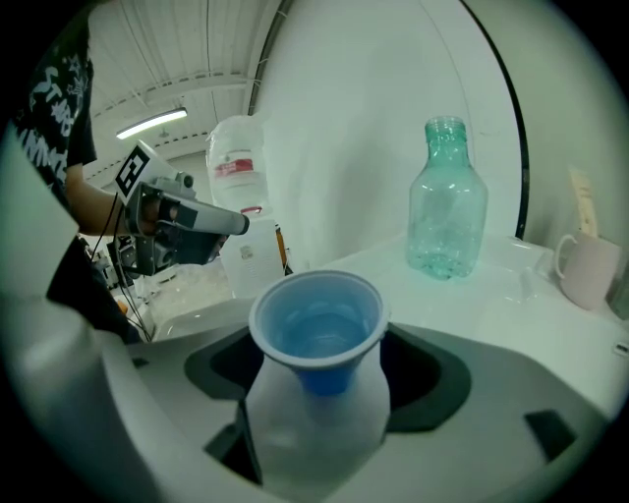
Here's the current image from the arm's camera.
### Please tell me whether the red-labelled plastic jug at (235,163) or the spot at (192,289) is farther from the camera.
spot at (192,289)

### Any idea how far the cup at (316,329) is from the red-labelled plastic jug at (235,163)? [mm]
734

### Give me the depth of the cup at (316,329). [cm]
9.7

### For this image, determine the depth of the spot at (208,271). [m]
2.286

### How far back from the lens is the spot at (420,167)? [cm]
29.4

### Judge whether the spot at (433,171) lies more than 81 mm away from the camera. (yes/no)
yes

